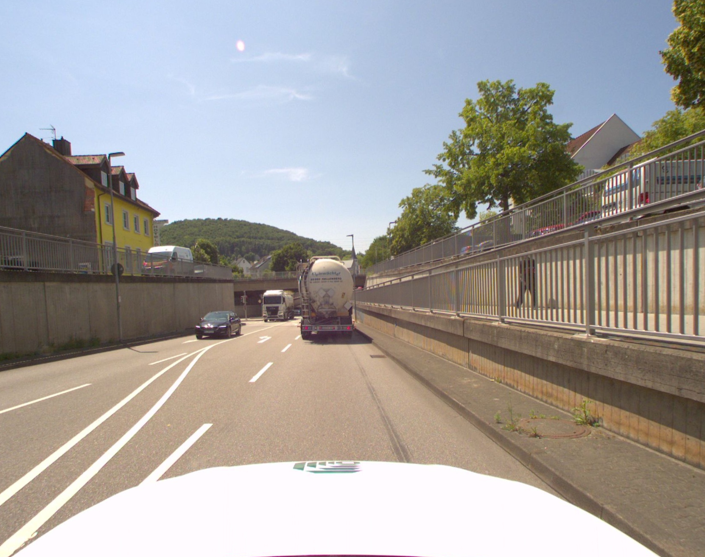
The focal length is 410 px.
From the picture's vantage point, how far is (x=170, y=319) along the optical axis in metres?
24.2

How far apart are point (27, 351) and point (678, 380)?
1579cm

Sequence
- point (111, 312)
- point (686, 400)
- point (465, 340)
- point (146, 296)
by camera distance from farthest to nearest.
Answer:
point (146, 296) → point (111, 312) → point (465, 340) → point (686, 400)

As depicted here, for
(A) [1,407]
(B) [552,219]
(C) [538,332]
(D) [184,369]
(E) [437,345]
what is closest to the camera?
(C) [538,332]

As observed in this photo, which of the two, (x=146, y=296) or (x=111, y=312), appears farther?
(x=146, y=296)

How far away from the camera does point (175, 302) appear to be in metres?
25.3

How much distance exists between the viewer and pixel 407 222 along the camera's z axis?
1502 inches

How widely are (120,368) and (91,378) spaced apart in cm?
136

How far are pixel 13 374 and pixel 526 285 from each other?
11.7 m

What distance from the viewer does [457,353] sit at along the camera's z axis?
961 centimetres

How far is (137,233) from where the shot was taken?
3844 centimetres

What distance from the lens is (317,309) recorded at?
18.0 m

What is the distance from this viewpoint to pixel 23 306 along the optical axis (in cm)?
1228

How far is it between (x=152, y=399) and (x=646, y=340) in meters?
6.93

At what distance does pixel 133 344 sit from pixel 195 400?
12.7 meters

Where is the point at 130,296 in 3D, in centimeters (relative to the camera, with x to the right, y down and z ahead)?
(-1093, 88, 1932)

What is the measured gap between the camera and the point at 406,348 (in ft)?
43.8

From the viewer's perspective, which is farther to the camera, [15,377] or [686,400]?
[15,377]

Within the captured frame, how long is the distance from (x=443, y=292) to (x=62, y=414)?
857 cm

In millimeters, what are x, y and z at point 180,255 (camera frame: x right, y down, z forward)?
(-12433, -1638, 28853)

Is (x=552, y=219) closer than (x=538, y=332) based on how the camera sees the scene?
No

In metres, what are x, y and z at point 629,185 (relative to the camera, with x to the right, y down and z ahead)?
(5.92, -1.95, 9.51)

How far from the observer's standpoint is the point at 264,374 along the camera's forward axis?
9267 mm
